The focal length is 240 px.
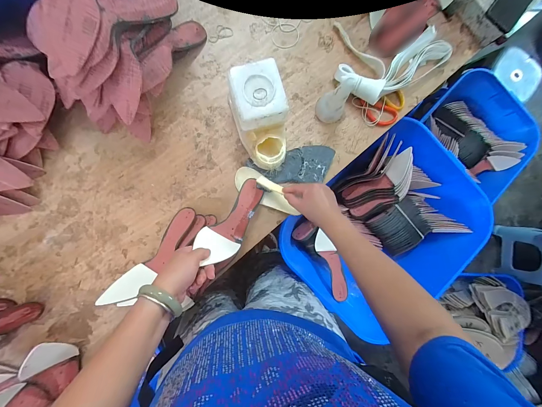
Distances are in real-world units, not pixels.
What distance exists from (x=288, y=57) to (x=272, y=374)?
0.653m

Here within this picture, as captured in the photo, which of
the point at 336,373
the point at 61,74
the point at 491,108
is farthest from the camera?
the point at 491,108

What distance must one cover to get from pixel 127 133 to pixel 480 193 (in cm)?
103.0

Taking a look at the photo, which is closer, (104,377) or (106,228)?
(104,377)

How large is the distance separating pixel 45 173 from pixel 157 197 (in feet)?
0.836

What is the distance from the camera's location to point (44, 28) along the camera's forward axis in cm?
39.2

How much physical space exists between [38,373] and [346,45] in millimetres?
1004

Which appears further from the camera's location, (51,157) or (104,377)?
(51,157)

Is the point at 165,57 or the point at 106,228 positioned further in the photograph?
the point at 106,228

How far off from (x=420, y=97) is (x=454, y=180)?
0.315 m

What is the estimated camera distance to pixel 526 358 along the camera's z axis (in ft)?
4.281

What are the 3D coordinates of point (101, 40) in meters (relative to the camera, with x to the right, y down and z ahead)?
(-0.276, -0.265, 0.386)

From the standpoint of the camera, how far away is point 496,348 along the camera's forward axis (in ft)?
3.533

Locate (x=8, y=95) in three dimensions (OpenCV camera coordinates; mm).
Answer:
(-487, -200, 439)

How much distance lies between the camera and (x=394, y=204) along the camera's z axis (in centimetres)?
80.2

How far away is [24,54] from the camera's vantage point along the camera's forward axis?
0.471m

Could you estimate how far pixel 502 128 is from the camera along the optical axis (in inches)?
45.76

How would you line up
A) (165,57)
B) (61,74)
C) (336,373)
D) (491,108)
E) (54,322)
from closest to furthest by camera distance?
(336,373)
(61,74)
(165,57)
(54,322)
(491,108)

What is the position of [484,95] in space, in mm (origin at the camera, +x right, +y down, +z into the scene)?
(984, -498, 1093)

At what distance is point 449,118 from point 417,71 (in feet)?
2.304

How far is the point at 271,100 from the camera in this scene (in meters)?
0.473

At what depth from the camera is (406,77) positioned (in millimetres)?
606

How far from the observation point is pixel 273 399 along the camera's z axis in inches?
7.63
